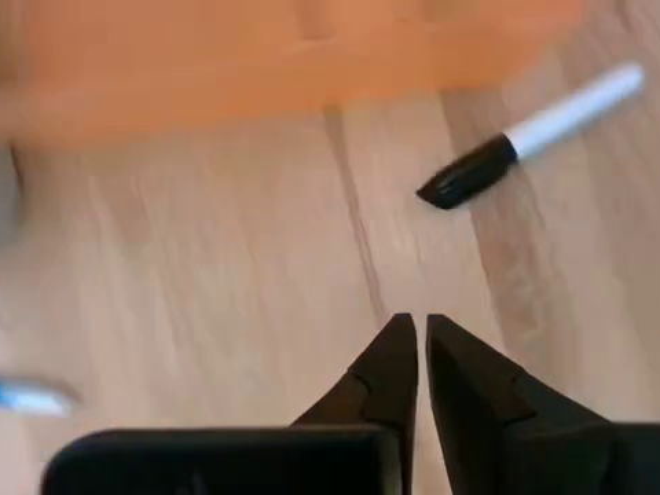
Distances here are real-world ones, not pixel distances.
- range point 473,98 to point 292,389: 14.0 centimetres
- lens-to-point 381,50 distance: 17.9 centimetres
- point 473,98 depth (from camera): 16.8 centimetres
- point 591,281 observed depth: 15.7 centimetres
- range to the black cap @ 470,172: 16.3 centimetres
